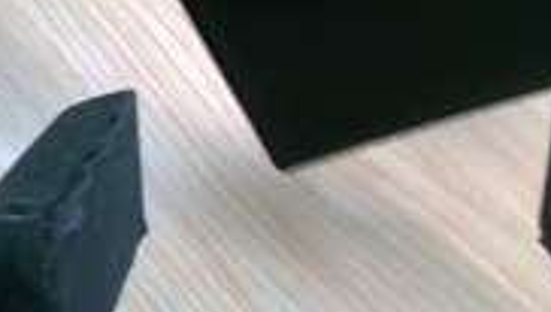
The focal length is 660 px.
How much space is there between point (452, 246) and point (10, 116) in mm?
160

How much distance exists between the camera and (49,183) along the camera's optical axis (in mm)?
76

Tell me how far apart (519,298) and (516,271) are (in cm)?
1.0

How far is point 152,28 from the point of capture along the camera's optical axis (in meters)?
0.269

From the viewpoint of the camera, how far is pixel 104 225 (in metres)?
0.086

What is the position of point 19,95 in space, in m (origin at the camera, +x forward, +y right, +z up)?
(0.237, -0.092, 0.022)

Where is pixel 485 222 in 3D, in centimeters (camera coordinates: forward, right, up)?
(23.9, 7.6, -2.4)

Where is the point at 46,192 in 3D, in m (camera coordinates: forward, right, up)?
(0.074, -0.025, -0.004)

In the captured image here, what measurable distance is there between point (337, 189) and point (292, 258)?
34 mm

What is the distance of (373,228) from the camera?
229 mm

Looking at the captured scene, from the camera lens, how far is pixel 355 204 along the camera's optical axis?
23.4 centimetres

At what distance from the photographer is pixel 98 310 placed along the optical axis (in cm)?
8.5

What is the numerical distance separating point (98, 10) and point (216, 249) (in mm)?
119

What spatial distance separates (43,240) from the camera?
0.226 ft

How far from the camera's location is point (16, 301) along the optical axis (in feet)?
0.232

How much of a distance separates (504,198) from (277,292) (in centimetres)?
9.7

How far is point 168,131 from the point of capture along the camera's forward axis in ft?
0.784
